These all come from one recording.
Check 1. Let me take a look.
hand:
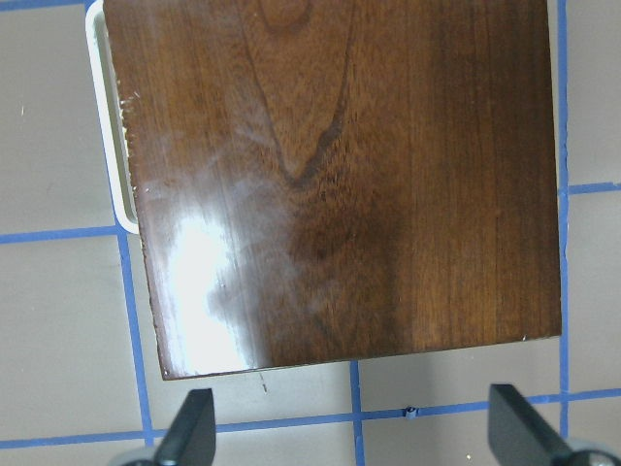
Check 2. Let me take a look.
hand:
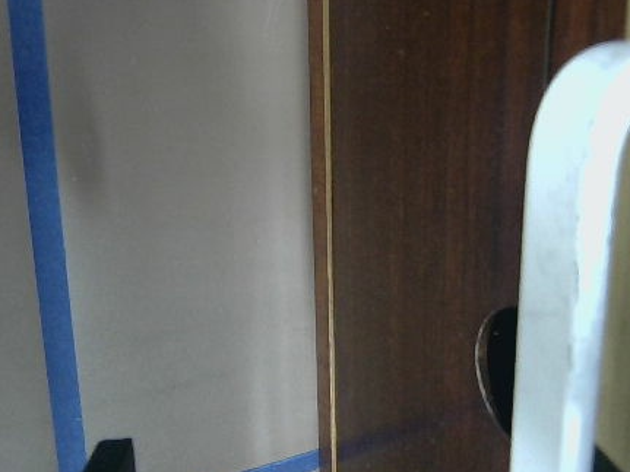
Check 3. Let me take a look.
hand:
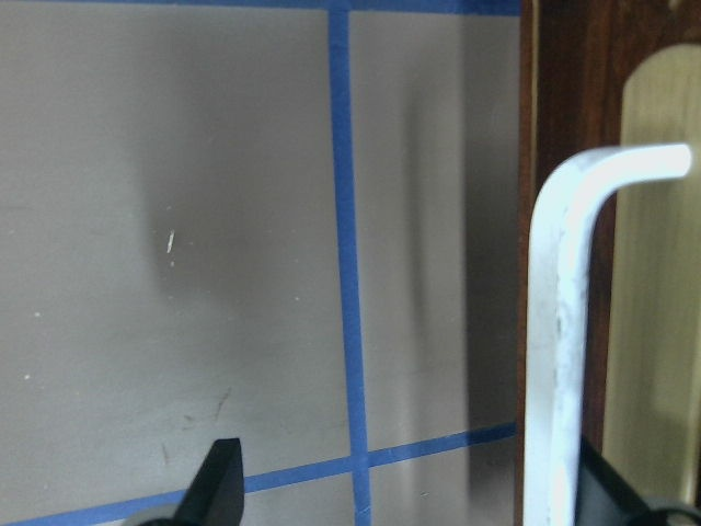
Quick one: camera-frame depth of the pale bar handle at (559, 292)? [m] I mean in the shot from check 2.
~0.107 m
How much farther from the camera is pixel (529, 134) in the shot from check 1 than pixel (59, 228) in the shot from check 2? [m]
0.053 m
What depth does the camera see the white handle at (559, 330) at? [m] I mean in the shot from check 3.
~0.118 m
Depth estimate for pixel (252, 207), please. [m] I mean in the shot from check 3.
~0.243 m
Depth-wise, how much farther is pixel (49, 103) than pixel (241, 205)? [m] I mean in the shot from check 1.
~0.195 m
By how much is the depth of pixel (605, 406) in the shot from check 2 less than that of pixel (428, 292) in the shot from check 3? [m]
0.142 m
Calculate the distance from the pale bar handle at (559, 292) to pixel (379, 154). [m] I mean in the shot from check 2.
~0.112 m
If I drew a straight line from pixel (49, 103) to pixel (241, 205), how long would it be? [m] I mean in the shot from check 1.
~0.326 m
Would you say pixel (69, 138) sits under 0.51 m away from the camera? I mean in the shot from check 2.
yes
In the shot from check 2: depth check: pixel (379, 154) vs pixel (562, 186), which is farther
pixel (379, 154)
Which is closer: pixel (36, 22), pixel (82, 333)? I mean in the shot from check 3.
pixel (36, 22)
